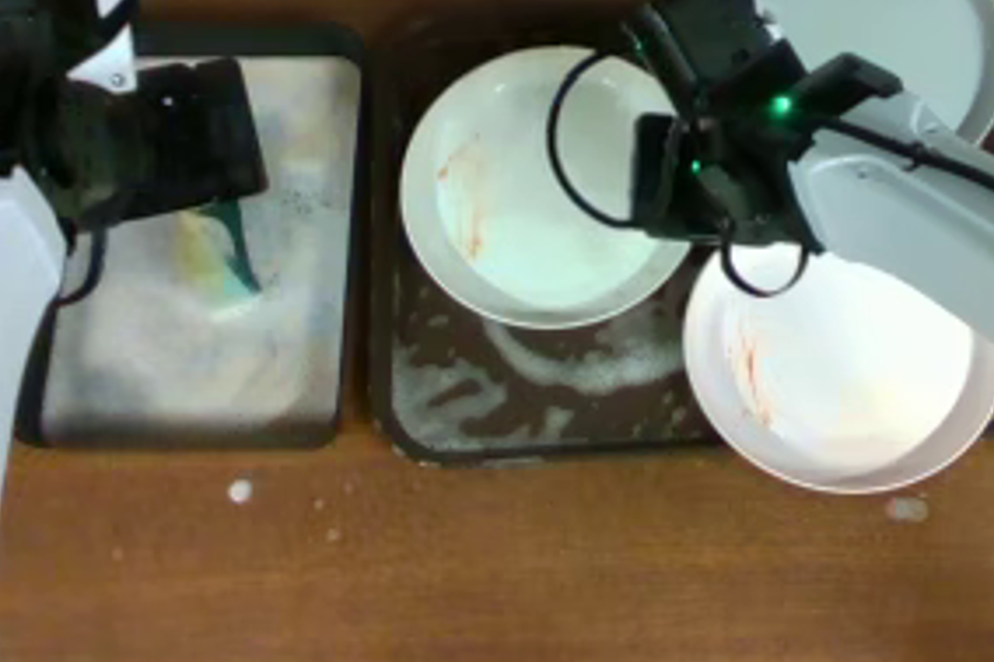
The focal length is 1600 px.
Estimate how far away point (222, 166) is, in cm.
75.7
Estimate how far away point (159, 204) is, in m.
0.733
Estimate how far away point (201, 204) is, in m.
0.741
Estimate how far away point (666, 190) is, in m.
0.856
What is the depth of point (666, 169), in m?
0.857
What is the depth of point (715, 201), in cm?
80.8
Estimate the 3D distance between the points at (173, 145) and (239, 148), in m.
0.034
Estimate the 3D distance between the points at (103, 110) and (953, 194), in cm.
32.4
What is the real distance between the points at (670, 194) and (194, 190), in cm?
25.0
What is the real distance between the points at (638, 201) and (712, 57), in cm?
13.5
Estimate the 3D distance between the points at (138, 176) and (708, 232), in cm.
29.9
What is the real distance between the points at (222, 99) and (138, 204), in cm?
6.6
